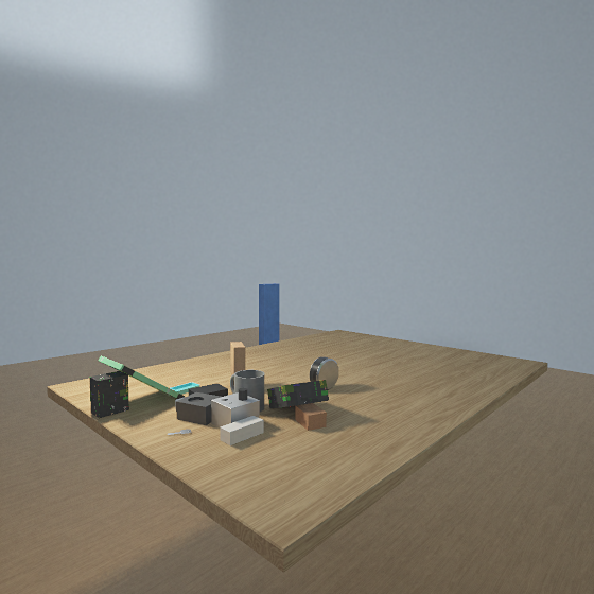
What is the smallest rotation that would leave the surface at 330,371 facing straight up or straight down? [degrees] 90
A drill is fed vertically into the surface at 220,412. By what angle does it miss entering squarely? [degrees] 90
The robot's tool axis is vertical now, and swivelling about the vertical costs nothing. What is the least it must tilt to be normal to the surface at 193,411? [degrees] 89
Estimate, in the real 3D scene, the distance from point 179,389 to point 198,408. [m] 0.24
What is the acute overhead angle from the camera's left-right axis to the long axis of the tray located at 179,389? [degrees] 50
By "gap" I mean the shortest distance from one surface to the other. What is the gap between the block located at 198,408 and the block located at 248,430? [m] 0.08
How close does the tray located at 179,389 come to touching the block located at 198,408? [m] 0.12
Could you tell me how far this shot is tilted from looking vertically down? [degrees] 85
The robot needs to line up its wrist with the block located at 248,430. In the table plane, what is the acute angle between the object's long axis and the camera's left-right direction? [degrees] 46
